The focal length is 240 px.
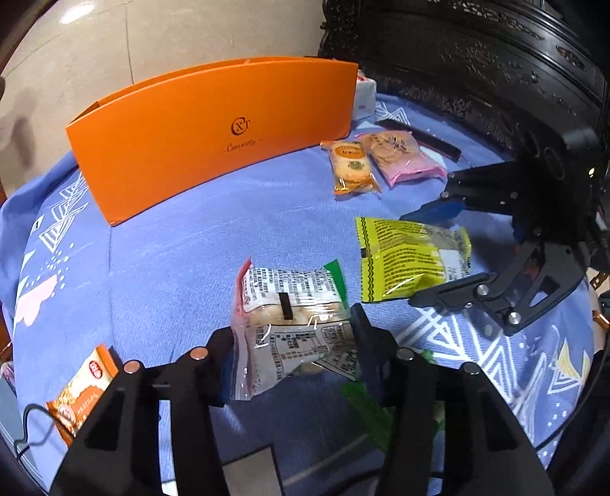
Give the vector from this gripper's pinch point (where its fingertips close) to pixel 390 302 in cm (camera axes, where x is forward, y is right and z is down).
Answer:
(1.6, 6.0, -0.1)

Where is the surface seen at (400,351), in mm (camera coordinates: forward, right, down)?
(78, 38, 38)

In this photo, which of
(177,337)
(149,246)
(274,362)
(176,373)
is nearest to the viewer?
(176,373)

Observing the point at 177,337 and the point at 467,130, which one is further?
the point at 467,130

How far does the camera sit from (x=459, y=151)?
32.7 cm

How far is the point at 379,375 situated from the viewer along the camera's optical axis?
71mm

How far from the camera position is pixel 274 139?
0.243 metres

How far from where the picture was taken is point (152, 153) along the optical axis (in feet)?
0.542

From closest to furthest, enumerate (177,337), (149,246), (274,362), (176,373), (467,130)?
(176,373) → (274,362) → (177,337) → (149,246) → (467,130)

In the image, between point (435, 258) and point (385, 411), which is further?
point (435, 258)

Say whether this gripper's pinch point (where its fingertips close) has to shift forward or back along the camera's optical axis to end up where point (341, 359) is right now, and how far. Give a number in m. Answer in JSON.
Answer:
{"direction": "back", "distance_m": 0.028}

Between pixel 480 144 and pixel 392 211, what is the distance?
373 mm

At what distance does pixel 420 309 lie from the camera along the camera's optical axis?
142mm

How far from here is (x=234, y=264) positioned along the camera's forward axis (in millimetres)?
162

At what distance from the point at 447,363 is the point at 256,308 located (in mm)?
123

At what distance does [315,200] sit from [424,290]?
125 mm

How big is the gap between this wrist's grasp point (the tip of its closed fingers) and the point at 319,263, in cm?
4.5

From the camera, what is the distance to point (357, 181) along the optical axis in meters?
0.211

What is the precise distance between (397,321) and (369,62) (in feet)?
2.155

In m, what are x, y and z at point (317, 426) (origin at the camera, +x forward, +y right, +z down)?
(0.096, 0.008, 0.090)

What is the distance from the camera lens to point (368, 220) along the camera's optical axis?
187 millimetres

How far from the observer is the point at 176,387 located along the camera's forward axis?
57 mm

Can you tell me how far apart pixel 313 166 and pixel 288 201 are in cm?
7.1

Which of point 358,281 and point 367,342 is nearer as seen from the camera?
point 367,342

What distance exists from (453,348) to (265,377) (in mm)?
123

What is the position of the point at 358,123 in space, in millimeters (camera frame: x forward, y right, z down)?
(359, 99, -223)

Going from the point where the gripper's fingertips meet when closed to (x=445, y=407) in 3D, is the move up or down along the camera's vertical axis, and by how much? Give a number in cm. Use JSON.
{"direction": "down", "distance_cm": 2.3}
